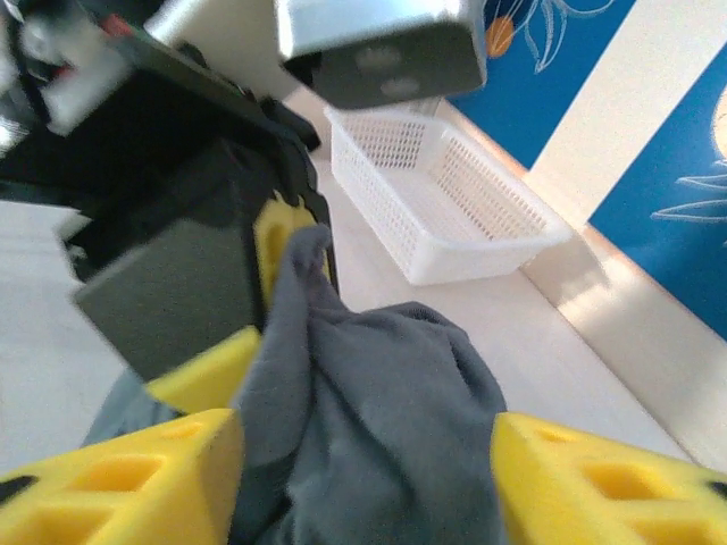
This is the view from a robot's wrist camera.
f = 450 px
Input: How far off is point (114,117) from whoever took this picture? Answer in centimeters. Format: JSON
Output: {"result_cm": 8.9}
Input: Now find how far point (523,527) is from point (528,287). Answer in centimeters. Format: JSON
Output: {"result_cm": 63.7}
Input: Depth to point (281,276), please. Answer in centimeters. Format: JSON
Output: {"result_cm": 10.9}
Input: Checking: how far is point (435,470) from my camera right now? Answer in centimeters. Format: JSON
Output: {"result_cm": 9.7}
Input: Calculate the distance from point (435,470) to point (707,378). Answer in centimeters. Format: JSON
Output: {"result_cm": 55.0}
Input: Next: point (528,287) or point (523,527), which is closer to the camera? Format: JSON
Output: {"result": "point (523,527)"}
